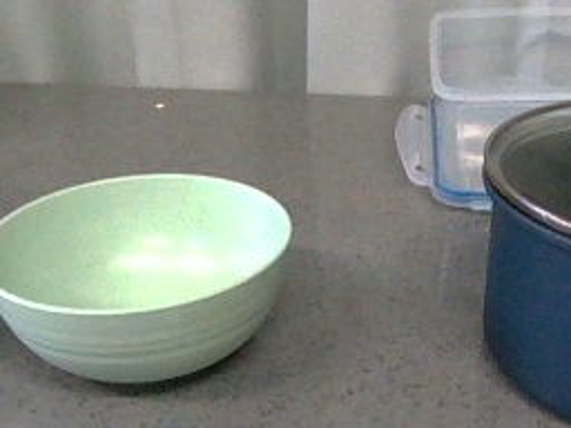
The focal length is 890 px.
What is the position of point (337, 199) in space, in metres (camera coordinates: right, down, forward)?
(0.034, -0.008, 0.566)

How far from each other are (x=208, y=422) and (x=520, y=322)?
135 mm

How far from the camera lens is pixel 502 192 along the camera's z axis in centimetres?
34.3

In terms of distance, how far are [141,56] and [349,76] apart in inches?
7.15

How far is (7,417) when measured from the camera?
37.3cm

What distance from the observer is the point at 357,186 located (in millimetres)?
584

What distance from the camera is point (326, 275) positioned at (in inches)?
18.61

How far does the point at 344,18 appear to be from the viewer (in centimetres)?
73.8

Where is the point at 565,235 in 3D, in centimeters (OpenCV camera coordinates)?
(10.1, 0.8, 31.4)

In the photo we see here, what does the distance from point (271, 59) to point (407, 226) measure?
30.7 centimetres

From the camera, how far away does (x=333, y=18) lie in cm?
73.9

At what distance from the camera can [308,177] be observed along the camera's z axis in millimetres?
603

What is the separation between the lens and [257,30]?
773mm

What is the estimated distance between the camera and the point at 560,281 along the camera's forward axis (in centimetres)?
32.5

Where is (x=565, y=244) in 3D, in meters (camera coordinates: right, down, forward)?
(0.101, 0.011, 0.313)

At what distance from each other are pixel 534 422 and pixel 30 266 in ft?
0.766

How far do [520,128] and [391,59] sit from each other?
357mm

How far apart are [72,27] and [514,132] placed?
52.1 cm
